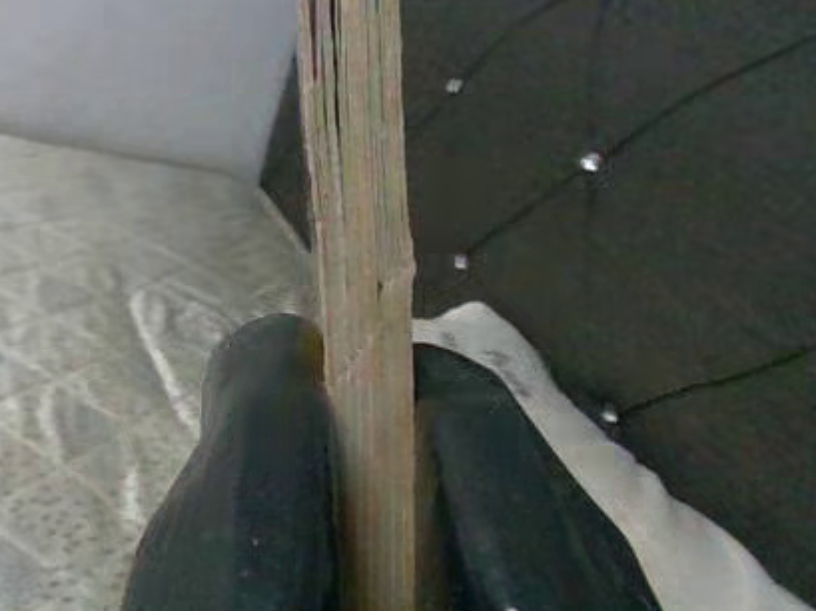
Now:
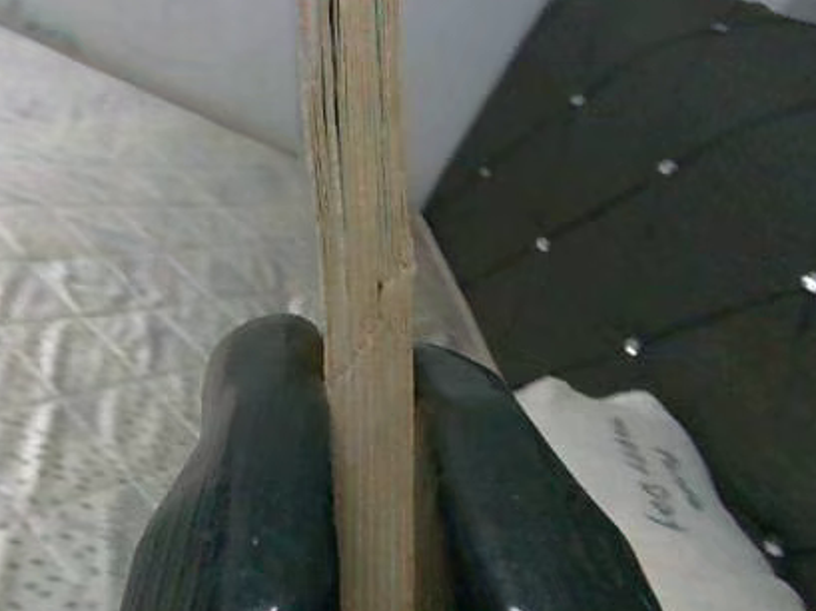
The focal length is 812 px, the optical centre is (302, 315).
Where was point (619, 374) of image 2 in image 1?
[450, 291]
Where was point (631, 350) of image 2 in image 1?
[460, 265]
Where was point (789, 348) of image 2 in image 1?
[584, 228]
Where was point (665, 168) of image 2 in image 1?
[453, 87]
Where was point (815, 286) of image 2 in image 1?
[593, 165]
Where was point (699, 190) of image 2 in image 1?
[485, 101]
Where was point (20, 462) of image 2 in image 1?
out of view
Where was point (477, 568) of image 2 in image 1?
on the gripper
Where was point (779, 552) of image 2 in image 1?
[614, 418]
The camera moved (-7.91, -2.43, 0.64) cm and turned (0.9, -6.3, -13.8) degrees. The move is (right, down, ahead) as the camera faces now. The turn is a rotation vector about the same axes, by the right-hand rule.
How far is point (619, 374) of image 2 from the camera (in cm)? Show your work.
In image 1: (450, 291)
Lens distortion: small
Without the rotation = (450, 291) rotated by (-0.9, 6.3, 13.8) degrees = (544, 351)
Shift in x = 544 - 619 = -75 px
Pixels from centre = 544 - 302 = 242 px
Depth = (focal length * move right - pixels from centre * move ahead) / shift = (812 * (-7.91) - 242 * 0.64) / (-75) = (-6422.92 - 154.88) / (-75) = -6577.8 / (-75) = 87.7 cm
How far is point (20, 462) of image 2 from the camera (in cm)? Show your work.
In image 1: out of view, so can't triangulate
Depth by eye ~ 58.8 cm
